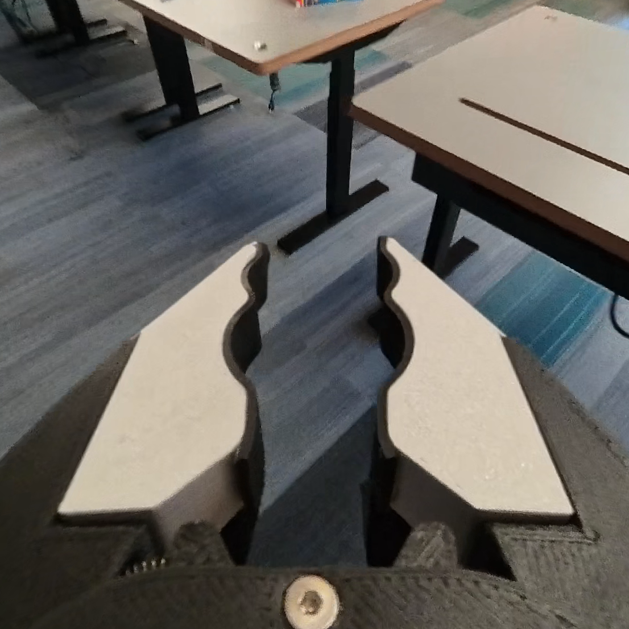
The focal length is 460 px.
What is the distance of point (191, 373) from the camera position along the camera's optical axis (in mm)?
87

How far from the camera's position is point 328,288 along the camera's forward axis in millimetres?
1610

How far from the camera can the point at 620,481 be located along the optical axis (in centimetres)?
6.7

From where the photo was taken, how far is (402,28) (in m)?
2.973

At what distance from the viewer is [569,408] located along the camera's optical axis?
0.078 m

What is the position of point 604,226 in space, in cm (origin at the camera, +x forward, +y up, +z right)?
(65.7, 13.4, 43.0)

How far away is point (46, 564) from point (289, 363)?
4.521 ft

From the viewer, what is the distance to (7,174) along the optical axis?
2.019 m

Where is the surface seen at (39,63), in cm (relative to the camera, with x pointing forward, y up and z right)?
(265.1, 149.4, -161.2)

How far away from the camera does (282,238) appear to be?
68.23 inches

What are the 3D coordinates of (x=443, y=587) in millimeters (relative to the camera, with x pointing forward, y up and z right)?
(53, -30, 15)

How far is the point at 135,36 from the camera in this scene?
2.908 m

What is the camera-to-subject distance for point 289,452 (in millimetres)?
1268
